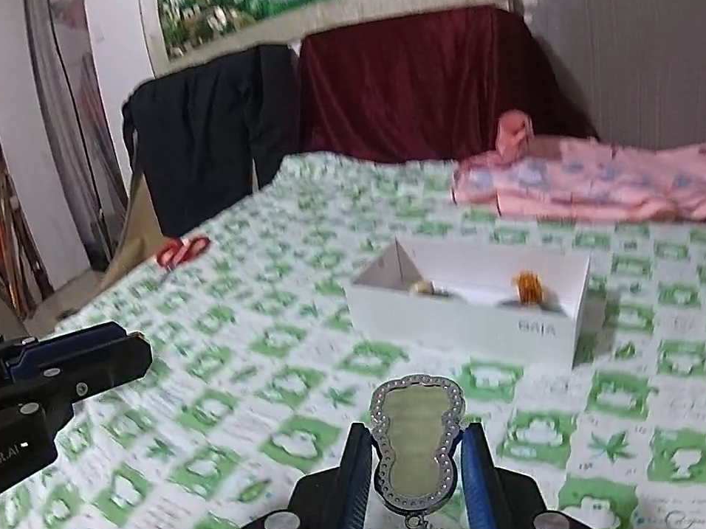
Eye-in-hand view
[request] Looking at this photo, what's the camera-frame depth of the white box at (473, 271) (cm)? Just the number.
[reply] 41.8
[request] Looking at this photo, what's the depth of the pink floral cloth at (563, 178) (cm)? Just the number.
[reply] 60.7
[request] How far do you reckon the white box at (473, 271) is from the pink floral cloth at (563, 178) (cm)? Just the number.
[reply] 29.7
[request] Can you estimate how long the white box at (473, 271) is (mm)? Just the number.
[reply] 198
